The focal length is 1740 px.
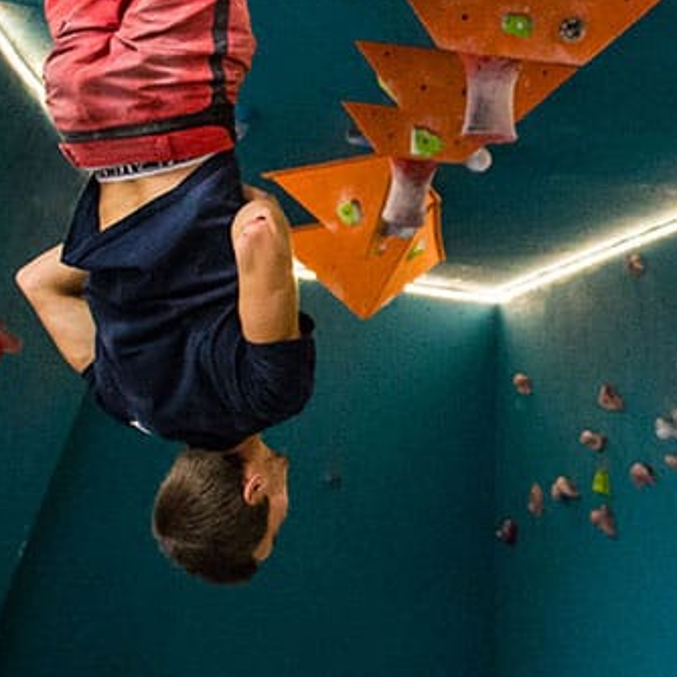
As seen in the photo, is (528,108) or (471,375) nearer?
(528,108)

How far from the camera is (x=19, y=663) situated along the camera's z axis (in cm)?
654

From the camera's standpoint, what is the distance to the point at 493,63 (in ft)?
13.1

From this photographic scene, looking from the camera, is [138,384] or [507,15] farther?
[507,15]

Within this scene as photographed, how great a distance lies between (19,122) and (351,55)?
2.99 feet

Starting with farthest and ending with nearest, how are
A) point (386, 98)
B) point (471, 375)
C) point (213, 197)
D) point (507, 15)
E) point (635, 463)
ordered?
1. point (471, 375)
2. point (635, 463)
3. point (386, 98)
4. point (507, 15)
5. point (213, 197)

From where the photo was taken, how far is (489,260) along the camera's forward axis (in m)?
6.85

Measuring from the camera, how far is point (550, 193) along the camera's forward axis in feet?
19.0

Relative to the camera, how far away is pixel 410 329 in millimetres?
7307

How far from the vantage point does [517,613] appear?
281 inches

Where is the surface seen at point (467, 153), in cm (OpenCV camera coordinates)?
(34, -49, 453)

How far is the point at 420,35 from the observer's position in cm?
431

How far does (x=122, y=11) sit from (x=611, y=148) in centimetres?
268

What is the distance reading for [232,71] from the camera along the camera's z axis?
2.77 m

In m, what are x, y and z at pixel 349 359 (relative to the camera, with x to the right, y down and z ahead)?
(0.05, 0.08, 7.17)

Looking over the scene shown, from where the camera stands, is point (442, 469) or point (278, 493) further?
point (442, 469)

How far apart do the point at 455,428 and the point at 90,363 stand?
13.9 ft

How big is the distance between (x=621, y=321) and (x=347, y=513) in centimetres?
144

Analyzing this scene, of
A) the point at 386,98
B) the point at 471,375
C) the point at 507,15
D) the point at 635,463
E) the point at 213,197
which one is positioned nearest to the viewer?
the point at 213,197

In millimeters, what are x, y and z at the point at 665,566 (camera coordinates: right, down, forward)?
(1142, 792, 6110)

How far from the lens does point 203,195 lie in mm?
2764

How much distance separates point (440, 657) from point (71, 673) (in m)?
1.53

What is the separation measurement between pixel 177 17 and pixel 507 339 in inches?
189
